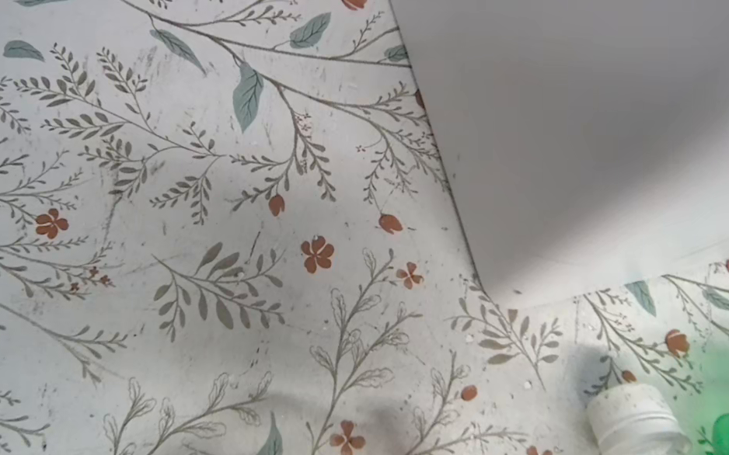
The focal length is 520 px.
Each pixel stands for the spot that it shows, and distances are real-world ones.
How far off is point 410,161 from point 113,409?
0.178m

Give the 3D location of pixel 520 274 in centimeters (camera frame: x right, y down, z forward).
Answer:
(6.1, 1.8, 21.6)

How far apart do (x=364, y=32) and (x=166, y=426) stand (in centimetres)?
21.9

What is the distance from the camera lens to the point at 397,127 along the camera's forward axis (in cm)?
28.2

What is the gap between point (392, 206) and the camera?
26.5 cm

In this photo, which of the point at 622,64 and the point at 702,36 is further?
the point at 622,64

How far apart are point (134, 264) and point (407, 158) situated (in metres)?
0.144

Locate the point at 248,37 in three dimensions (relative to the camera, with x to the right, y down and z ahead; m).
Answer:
(-0.066, -0.099, 0.289)

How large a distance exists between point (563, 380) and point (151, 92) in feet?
0.798

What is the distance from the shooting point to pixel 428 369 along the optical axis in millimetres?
240

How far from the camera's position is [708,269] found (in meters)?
0.280

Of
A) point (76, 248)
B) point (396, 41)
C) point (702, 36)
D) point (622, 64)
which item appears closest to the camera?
point (702, 36)

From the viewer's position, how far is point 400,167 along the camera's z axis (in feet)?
0.898

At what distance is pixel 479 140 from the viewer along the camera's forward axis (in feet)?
0.738

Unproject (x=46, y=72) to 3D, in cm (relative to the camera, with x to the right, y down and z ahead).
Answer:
(-17.0, -7.7, 26.5)

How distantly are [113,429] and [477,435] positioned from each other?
15.6 cm

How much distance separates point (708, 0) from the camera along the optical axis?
0.360 ft

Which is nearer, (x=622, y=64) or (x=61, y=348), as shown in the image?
(x=622, y=64)

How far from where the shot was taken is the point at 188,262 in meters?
0.241

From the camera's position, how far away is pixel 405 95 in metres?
0.290

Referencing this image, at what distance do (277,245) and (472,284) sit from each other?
0.314 feet

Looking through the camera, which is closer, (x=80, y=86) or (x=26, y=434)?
(x=26, y=434)

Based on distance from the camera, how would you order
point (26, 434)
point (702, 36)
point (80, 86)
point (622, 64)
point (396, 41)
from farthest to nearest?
point (396, 41), point (80, 86), point (26, 434), point (622, 64), point (702, 36)
